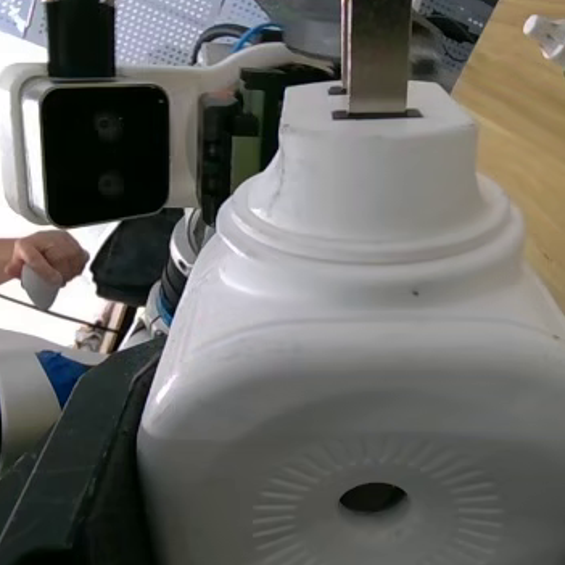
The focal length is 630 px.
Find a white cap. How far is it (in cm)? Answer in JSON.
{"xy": [560, 39], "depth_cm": 40.3}
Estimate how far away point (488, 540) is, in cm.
7.5
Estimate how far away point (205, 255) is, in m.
0.09
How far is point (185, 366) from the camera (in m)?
0.07
